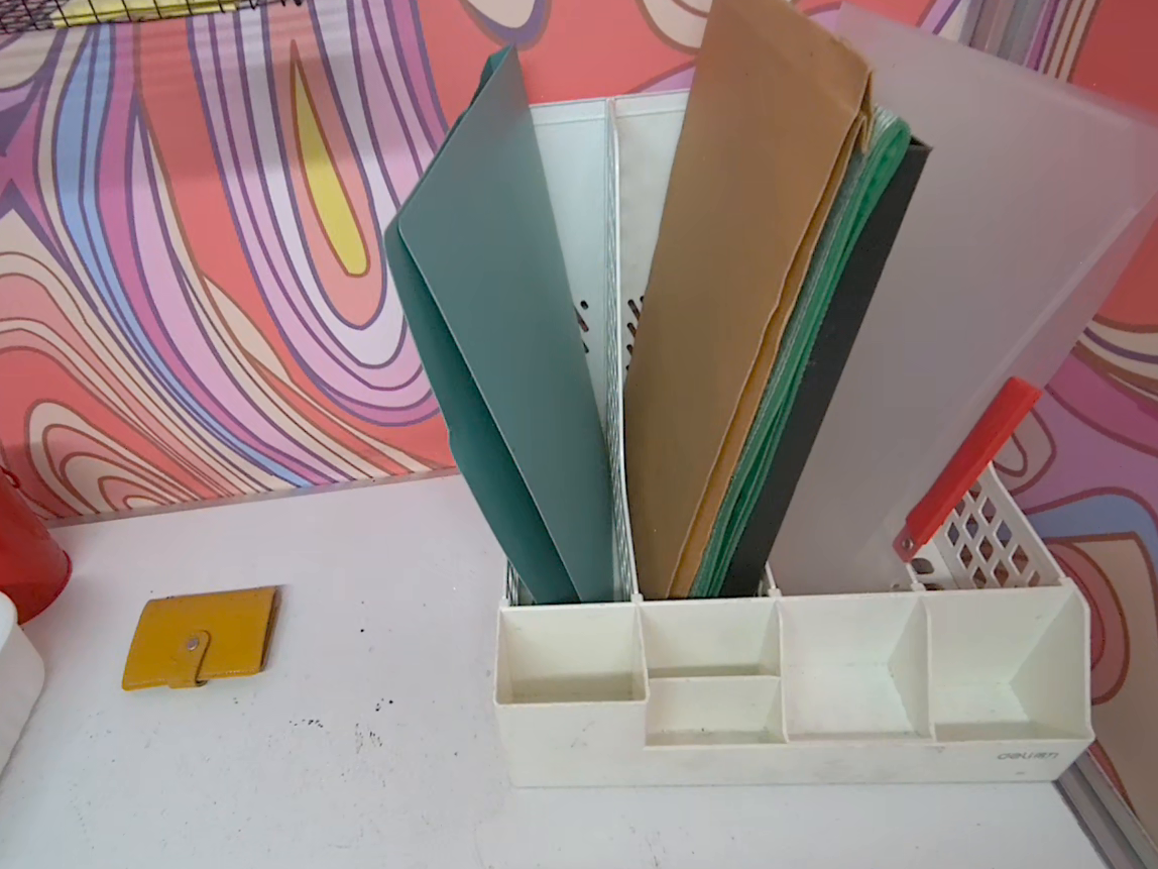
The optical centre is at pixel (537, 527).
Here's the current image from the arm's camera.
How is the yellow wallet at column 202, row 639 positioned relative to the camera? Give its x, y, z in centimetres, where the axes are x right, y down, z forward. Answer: (-23.9, 8.1, 51.6)
